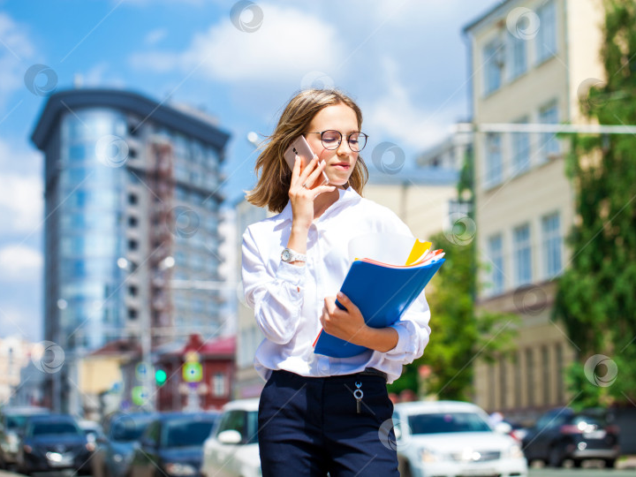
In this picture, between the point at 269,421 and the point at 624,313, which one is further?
the point at 624,313

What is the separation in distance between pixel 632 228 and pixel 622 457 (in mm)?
6272

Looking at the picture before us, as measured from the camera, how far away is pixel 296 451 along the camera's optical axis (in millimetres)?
3083

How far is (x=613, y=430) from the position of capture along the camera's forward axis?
82.5ft

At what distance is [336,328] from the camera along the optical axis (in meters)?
3.00

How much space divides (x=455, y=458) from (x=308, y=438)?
37.4ft

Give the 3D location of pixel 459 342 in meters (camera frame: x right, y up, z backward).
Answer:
(3.88, -2.84, -30.57)

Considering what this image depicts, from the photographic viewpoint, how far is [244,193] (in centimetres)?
376

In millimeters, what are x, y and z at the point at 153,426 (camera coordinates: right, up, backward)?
(-2416, -2753, -16330)

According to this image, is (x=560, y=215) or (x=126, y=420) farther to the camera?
(x=560, y=215)

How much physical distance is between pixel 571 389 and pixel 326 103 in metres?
30.6

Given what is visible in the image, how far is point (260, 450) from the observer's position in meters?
3.23

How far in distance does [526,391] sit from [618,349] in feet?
30.3

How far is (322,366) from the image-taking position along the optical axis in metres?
3.14

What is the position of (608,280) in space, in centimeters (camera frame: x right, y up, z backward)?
(815, -118, -3143)

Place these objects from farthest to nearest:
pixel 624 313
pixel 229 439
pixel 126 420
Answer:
pixel 624 313 > pixel 126 420 > pixel 229 439

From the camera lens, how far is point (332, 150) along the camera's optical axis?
3276 millimetres

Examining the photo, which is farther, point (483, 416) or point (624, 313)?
point (624, 313)

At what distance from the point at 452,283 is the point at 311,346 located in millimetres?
29556

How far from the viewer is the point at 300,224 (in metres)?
3.23

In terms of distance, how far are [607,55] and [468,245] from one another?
50.5 feet

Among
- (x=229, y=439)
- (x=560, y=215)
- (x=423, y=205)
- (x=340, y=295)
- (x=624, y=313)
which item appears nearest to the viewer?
(x=340, y=295)

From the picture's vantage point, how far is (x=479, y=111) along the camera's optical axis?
145ft
